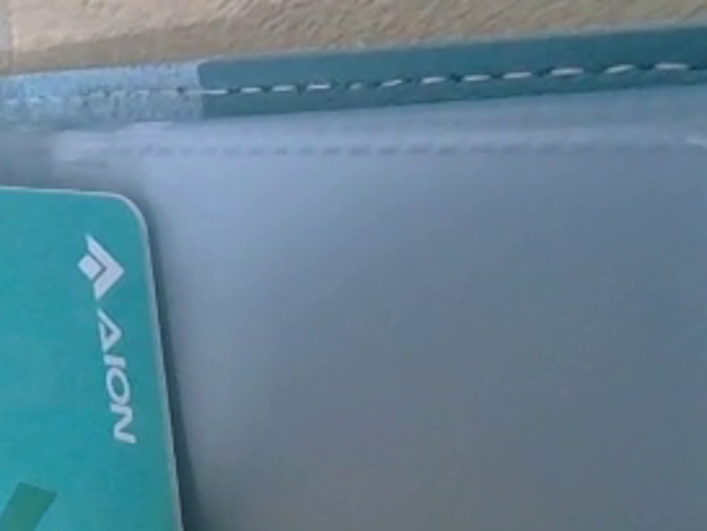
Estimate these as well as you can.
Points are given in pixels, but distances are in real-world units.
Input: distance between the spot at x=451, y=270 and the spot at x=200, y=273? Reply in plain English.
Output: approx 0.9 inches
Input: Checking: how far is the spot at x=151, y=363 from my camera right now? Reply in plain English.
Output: 3.5 inches.
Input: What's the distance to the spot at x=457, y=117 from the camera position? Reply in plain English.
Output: Its depth is about 2.9 inches.
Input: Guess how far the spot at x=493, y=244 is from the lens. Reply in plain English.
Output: The spot at x=493, y=244 sits about 2.9 inches away.
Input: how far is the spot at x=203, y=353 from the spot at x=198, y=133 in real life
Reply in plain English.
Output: Approximately 0.8 inches.
